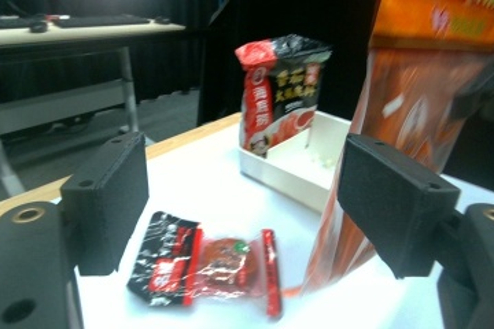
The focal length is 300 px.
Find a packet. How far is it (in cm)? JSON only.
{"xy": [281, 62], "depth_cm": 41.9}
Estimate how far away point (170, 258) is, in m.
0.332
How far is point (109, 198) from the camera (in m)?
0.079
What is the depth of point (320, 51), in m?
0.435
